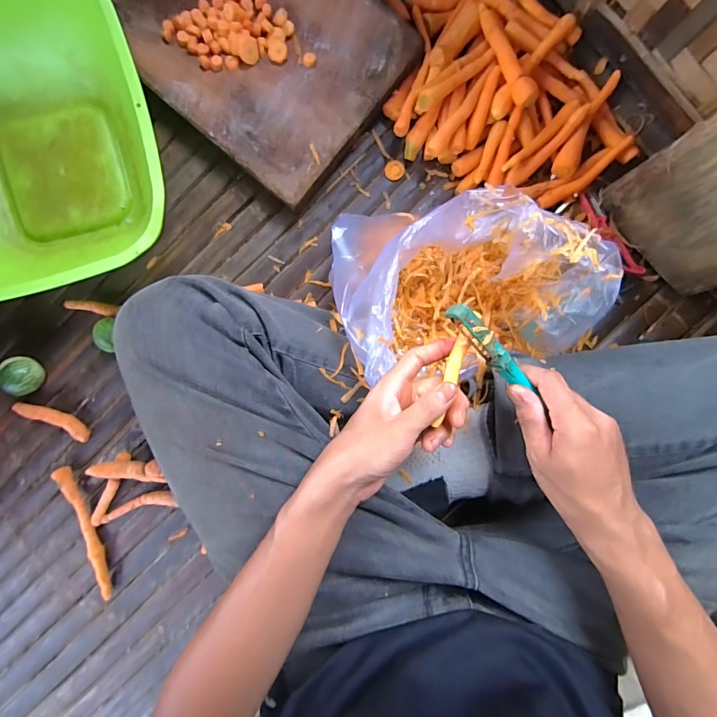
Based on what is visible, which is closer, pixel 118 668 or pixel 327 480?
pixel 327 480

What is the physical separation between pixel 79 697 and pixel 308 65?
83.3 cm

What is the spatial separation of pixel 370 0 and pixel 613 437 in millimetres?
486

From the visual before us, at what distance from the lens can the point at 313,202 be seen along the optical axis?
466 millimetres

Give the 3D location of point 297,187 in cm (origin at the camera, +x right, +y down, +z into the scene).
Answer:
(-6.6, -18.5, 42.6)

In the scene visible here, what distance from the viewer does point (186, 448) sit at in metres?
0.333

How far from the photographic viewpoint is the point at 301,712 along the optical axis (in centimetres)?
30.0

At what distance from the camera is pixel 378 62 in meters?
0.427

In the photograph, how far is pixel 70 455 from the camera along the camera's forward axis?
48.9 centimetres

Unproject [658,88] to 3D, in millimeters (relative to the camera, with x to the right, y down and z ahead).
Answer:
(315, -283, 415)

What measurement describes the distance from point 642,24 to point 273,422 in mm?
519

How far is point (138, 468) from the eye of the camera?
467mm

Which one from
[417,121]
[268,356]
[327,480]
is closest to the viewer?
[327,480]

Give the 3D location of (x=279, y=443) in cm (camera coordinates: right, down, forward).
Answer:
(-6.8, 7.3, 33.9)

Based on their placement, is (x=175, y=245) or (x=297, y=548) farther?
(x=175, y=245)

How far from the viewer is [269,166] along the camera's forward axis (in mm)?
425

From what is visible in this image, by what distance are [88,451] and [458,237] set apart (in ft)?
1.636

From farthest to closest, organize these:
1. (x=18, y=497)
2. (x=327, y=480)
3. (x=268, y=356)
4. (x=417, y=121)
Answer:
(x=18, y=497) → (x=417, y=121) → (x=268, y=356) → (x=327, y=480)

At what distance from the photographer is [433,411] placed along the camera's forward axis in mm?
293

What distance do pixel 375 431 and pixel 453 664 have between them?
0.171 meters

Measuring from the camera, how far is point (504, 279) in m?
0.386

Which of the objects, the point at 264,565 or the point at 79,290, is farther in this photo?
the point at 79,290

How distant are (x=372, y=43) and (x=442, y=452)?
44.0 cm
